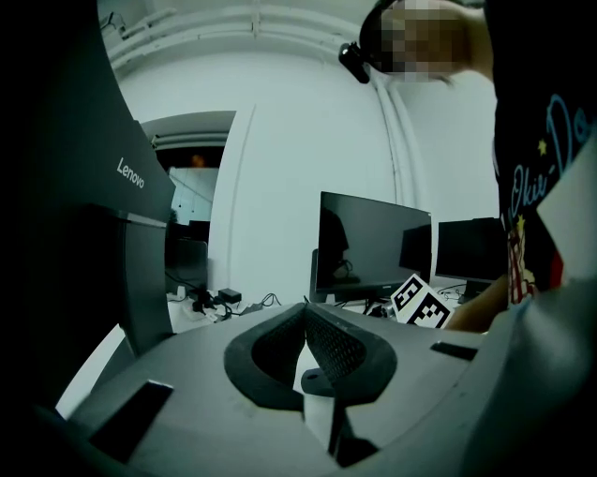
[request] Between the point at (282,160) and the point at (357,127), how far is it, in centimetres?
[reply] 63.4 centimetres
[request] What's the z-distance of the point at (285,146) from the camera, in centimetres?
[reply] 70.3 centimetres
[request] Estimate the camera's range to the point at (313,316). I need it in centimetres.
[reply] 9.5 centimetres
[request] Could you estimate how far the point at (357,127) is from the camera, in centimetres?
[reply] 80.6 centimetres
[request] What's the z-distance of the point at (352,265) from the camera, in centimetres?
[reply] 50.3 centimetres
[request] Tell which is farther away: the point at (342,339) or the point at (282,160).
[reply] the point at (282,160)
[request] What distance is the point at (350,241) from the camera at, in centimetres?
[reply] 50.3 centimetres
